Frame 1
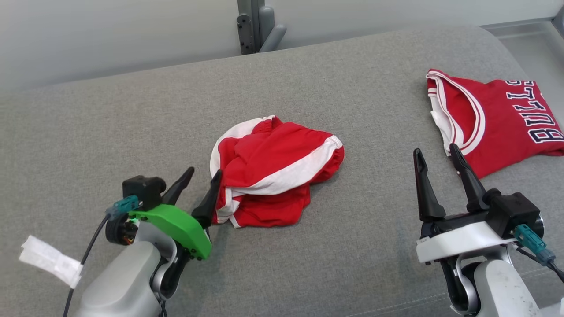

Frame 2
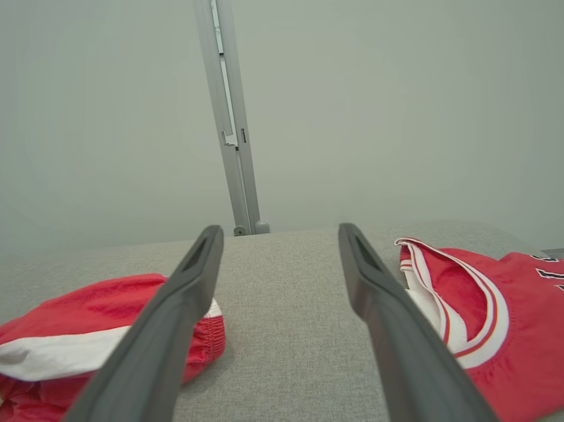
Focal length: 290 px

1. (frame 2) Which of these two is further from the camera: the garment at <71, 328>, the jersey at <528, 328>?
jersey
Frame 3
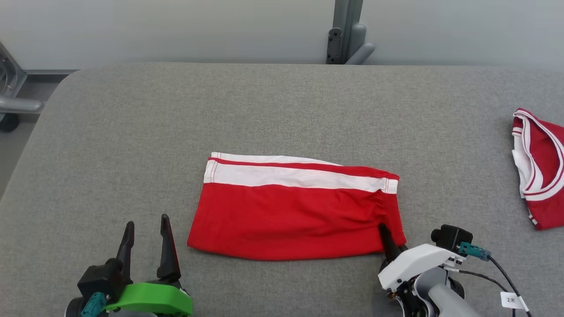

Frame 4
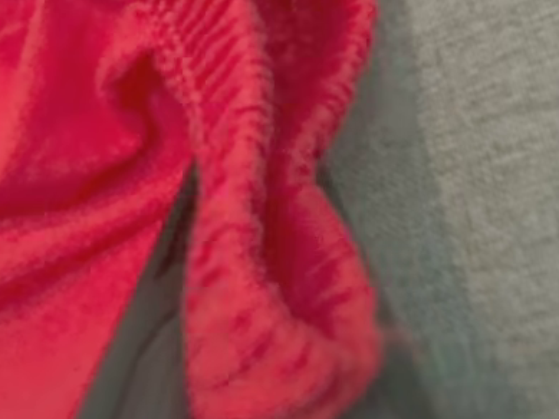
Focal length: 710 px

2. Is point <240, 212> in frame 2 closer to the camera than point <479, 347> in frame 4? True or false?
False.
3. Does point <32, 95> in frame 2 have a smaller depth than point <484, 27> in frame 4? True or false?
False.
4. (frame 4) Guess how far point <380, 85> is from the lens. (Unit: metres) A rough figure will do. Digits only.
0.11
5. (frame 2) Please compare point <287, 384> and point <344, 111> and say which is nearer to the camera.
point <287, 384>
